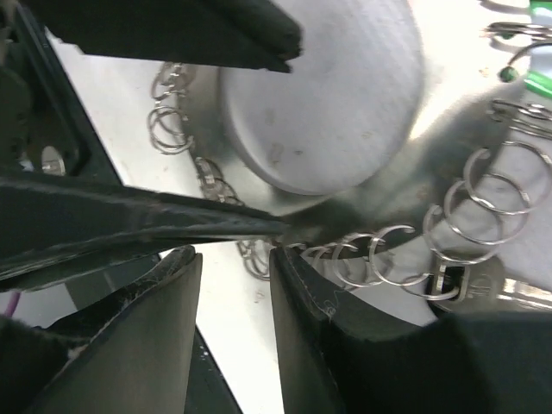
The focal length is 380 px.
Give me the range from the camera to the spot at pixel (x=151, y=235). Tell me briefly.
Roughly 71 mm.
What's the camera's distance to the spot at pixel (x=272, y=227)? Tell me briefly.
92 mm or so.
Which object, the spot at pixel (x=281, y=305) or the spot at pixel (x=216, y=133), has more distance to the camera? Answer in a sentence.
The spot at pixel (x=216, y=133) is farther.
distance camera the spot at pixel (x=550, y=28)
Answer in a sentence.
It's 108 mm away.
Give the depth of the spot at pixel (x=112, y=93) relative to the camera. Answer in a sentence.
It's 219 mm away.
